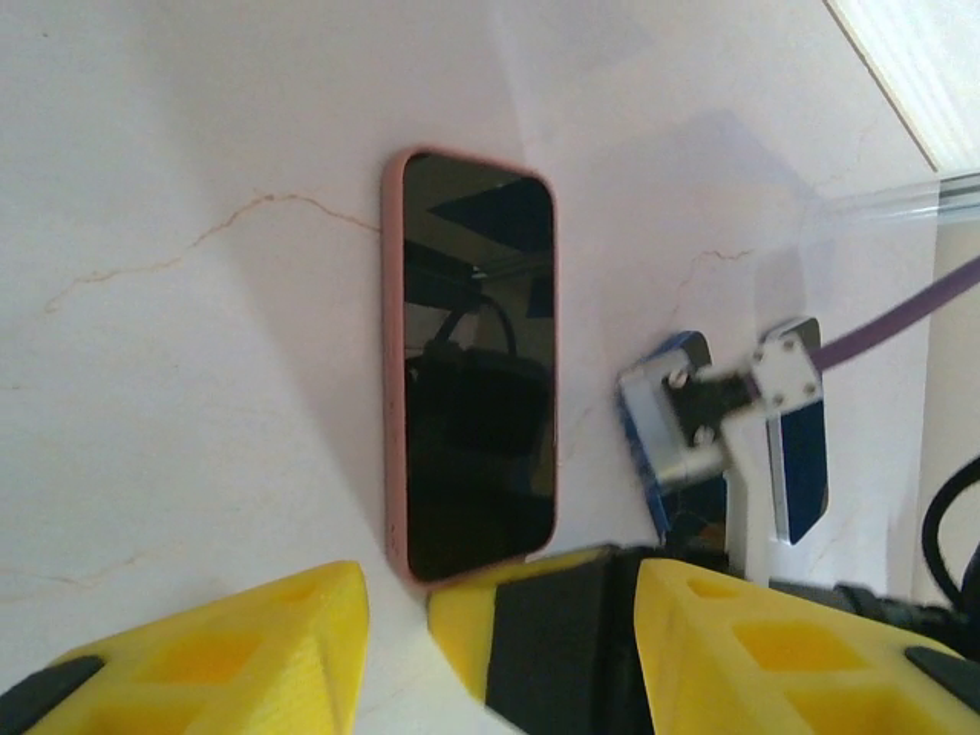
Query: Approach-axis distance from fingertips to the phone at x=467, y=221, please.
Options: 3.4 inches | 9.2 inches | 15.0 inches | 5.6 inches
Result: 5.6 inches
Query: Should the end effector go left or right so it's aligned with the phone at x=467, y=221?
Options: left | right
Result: left
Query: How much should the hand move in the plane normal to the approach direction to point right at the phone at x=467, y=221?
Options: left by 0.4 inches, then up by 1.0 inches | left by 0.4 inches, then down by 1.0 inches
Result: left by 0.4 inches, then up by 1.0 inches
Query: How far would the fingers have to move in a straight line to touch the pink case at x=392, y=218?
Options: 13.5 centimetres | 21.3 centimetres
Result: 13.5 centimetres
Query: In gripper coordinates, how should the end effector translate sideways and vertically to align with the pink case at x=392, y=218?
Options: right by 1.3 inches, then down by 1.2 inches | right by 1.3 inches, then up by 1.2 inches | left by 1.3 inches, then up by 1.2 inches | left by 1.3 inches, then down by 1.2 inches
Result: left by 1.3 inches, then up by 1.2 inches
